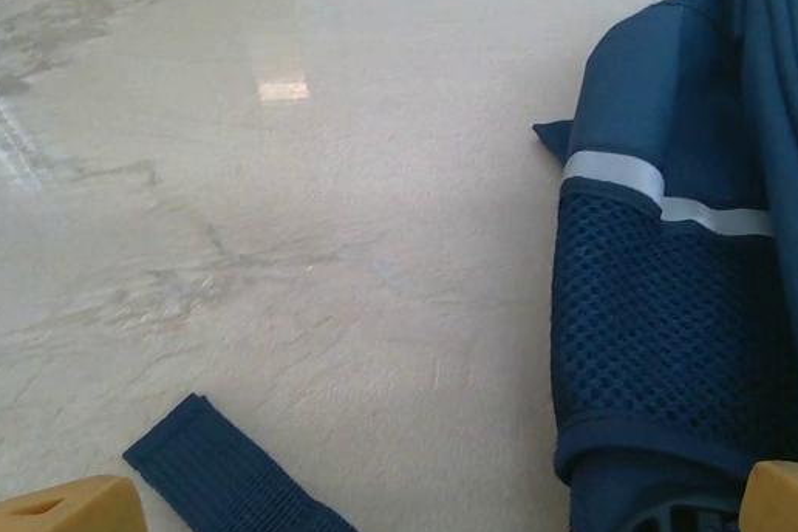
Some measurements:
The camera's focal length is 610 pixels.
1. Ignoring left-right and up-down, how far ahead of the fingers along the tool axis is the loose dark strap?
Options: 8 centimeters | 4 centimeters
4 centimeters
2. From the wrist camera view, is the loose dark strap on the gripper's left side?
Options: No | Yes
Yes
